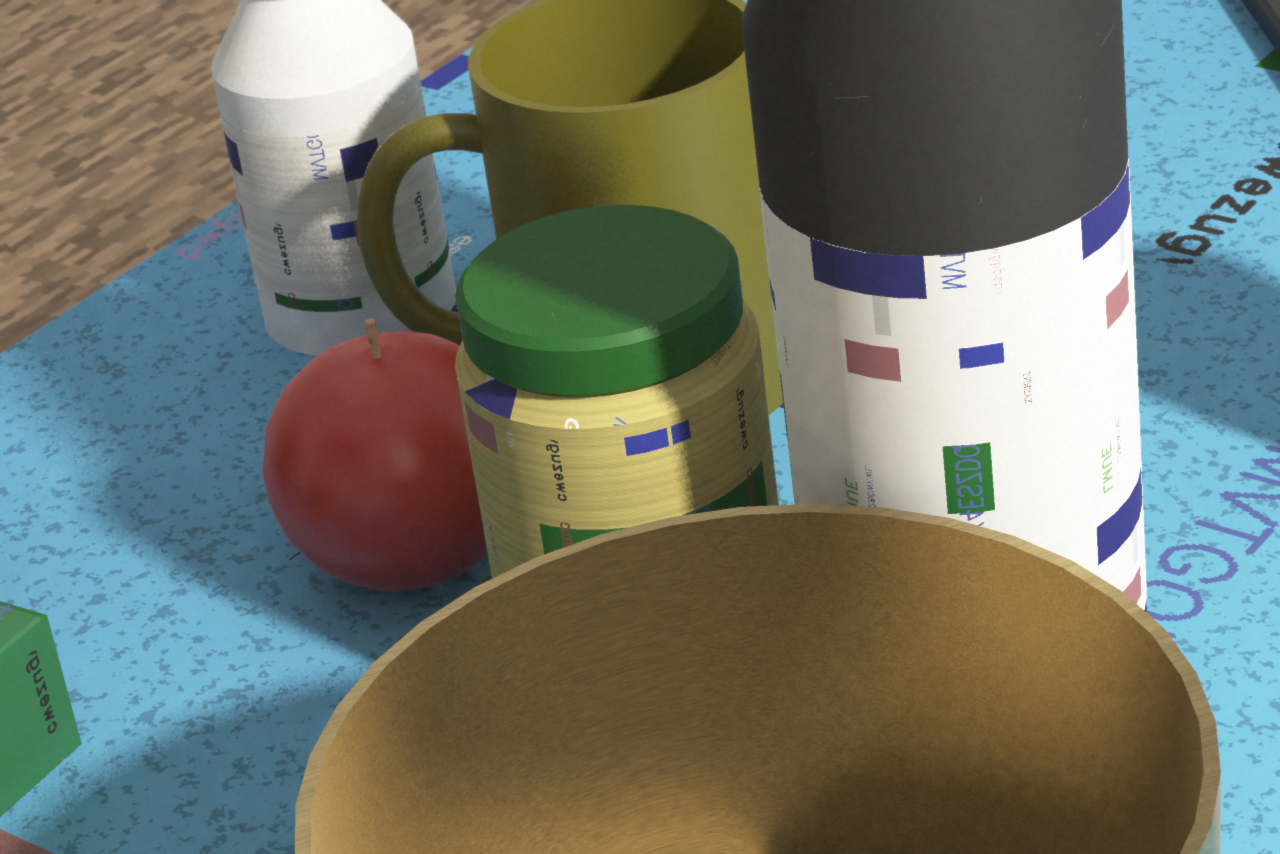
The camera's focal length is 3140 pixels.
Input: How far is the point at (544,549) from the point at (652,806), in millimeters?
Output: 66 mm
Input: depth from camera for the point at (218,191)
[millimeters]
Output: 2518 mm
Input: From the camera, how far is the point at (317,170), in millimeters?
Output: 880 mm
